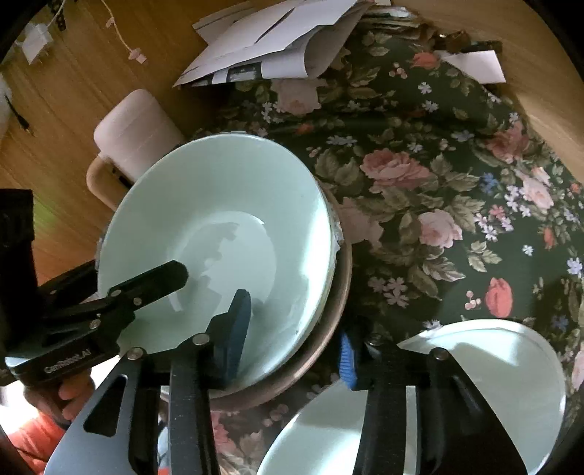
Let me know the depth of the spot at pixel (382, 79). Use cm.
14 centimeters
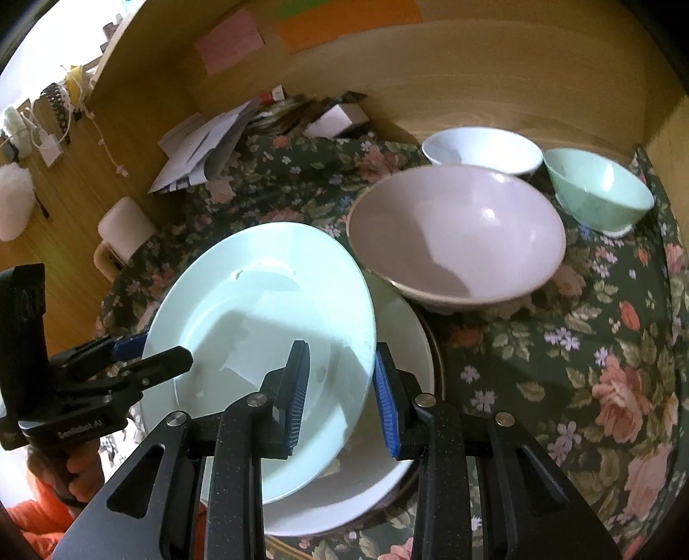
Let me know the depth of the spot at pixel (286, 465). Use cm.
10 centimeters
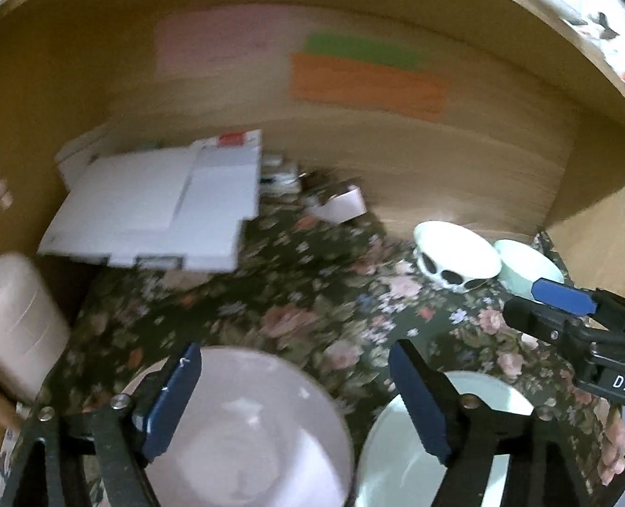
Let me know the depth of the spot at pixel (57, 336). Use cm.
15 centimeters
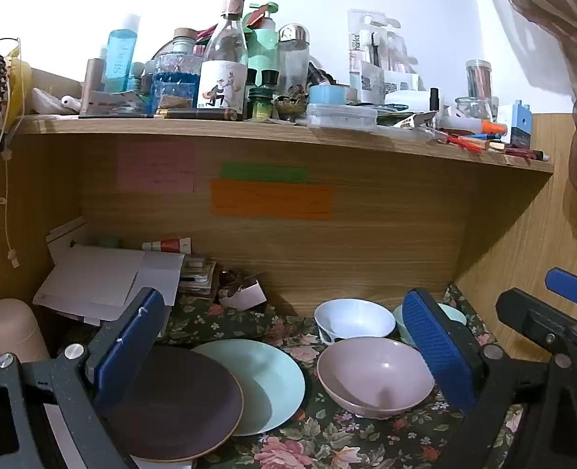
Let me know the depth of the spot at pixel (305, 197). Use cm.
49 centimeters
